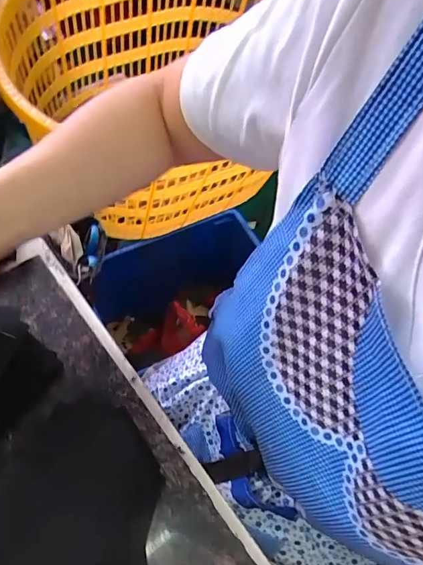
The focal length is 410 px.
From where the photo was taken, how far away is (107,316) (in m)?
1.02

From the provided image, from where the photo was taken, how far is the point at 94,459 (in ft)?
1.13

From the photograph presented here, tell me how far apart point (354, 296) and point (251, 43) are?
0.557ft

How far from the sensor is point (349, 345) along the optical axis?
0.25 metres

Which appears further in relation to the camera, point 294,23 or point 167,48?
point 167,48

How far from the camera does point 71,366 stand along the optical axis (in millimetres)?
377

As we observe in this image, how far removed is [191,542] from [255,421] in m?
0.12

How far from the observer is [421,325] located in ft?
0.72

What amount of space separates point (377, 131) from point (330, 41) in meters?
0.05

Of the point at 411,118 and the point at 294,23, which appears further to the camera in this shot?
the point at 294,23

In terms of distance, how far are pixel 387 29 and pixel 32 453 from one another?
1.210ft

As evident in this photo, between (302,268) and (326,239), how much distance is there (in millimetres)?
20

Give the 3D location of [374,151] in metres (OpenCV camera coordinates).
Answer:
(0.073, -0.057, 0.233)

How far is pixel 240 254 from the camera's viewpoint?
1046 mm

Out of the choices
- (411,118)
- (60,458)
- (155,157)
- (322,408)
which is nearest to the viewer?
(411,118)

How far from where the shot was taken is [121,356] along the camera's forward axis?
0.42 m

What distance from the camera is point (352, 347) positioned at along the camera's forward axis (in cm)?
24.7

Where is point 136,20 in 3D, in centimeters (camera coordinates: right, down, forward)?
(-16.7, -49.9, 91.1)

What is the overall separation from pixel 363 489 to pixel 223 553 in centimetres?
16.2

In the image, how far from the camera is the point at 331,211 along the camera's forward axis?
0.817 ft

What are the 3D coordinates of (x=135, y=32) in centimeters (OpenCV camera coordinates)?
(-17.3, -48.8, 93.0)

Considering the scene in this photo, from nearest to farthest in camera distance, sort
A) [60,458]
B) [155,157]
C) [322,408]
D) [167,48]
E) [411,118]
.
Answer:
[411,118] < [322,408] < [60,458] < [155,157] < [167,48]

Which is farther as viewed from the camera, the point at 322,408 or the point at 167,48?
the point at 167,48
